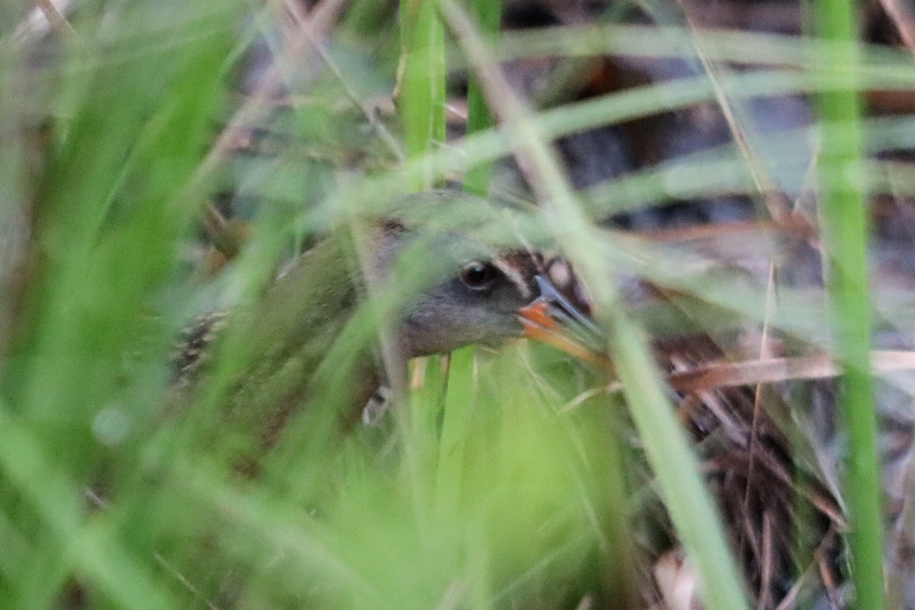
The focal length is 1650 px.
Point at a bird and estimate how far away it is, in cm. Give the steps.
Pixel: (422, 299)
Edges: (173, 380), (550, 255)
Apparent span = √((550 − 173)² + (380 − 255)²) = 397 px
True span ≈ 8.3 cm
Distance from the camera = focal length × true span ÷ apparent span = 1650 × 8.3 ÷ 397 = 34.5 cm
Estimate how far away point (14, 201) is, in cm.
25.0
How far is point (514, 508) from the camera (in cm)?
23.7
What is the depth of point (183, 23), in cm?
24.5
